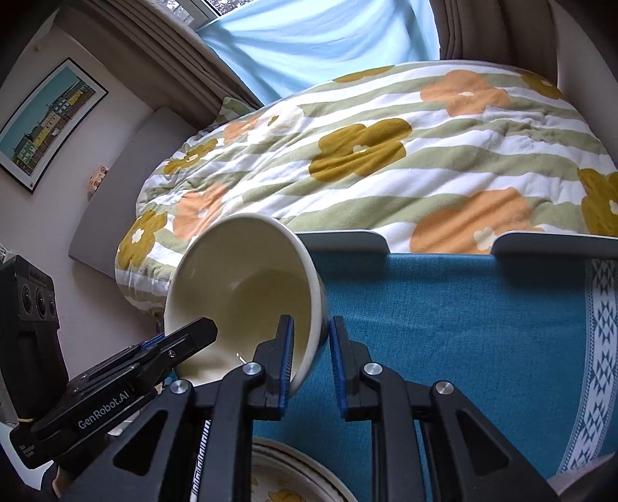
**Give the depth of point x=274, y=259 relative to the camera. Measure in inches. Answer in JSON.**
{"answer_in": 5.9}

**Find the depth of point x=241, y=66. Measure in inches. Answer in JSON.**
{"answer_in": 39.4}

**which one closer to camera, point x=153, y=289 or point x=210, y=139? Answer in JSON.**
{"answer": "point x=153, y=289"}

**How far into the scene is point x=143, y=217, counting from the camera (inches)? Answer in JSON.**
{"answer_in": 34.1}

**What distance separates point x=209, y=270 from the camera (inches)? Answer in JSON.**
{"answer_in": 6.1}

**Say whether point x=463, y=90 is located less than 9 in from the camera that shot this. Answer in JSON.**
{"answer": false}

